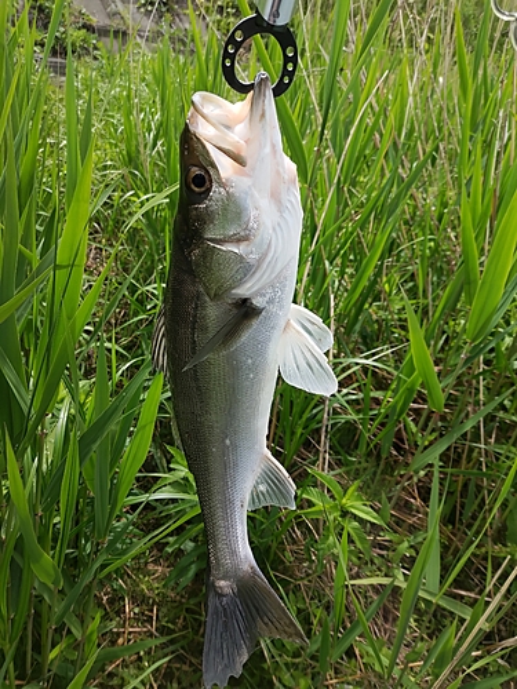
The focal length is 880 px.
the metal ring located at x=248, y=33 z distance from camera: 565 millimeters
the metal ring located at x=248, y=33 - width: 48 millimeters
